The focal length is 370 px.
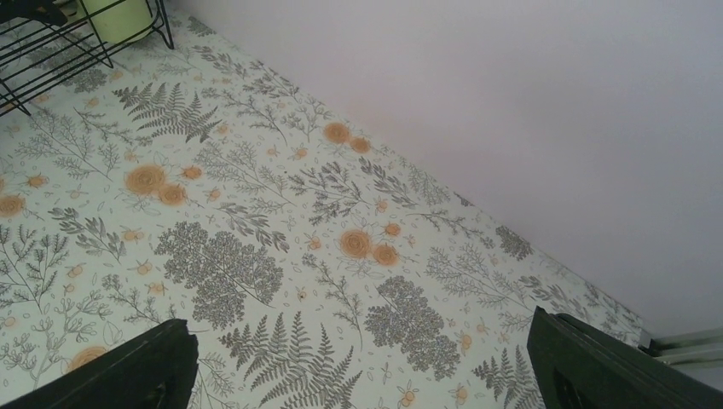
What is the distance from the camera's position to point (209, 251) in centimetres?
43.4

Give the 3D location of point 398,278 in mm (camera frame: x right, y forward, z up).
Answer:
(45, 461, -88)

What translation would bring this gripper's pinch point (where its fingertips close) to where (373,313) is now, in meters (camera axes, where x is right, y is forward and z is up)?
(0.010, 0.339, -0.091)

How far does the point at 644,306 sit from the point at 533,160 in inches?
10.22

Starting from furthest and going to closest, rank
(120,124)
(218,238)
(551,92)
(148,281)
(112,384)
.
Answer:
(120,124), (218,238), (148,281), (551,92), (112,384)

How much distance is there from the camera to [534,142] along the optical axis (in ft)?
1.338

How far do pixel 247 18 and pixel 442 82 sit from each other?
12.65 inches

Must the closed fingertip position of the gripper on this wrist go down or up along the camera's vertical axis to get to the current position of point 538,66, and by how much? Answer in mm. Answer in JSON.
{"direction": "up", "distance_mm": 169}

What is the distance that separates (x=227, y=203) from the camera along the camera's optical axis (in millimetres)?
468

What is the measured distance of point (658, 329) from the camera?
1.606 ft

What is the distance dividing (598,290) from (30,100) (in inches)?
32.13

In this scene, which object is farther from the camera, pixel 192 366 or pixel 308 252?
pixel 308 252

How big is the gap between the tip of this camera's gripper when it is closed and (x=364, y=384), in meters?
0.339

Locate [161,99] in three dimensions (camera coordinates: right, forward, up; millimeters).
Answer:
(-292, 526, 157)

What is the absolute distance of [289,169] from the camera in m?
0.507

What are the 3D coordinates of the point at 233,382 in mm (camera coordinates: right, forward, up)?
(-134, 374, -179)

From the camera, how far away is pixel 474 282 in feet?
1.562

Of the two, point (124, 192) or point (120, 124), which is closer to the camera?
point (124, 192)

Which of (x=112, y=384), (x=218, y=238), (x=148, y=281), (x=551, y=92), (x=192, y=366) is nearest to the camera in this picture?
(x=112, y=384)

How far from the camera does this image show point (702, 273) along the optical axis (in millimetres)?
396

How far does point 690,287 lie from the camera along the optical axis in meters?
0.418

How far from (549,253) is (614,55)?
0.289 m

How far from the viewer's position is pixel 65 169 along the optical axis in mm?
450

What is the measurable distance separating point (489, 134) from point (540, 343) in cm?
37.3

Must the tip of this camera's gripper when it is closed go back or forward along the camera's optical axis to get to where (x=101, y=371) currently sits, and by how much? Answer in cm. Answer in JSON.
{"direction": "back", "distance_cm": 3.0}

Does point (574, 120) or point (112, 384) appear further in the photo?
point (574, 120)

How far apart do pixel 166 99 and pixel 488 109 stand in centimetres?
44.4
